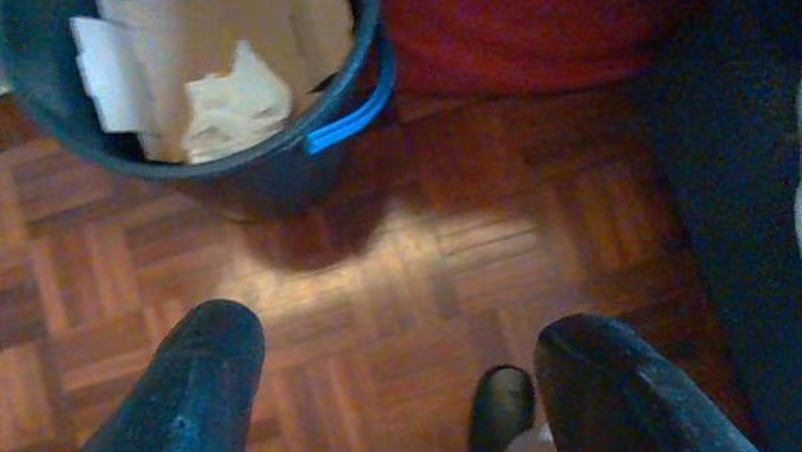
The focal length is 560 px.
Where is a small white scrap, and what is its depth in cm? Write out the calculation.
Pixel: (243, 106)
Endpoints: (184, 147), (274, 73)
Span in the image = sqrt((274 - 184)^2 + (147 - 73)^2) = 117 px
True span ≈ 11.2 cm
Depth = focal length * true span / span in the image = 560 * 11.2 / 117 = 53.6 cm
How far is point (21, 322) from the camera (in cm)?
68.8
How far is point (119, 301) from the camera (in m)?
0.680
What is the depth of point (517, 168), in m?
0.655
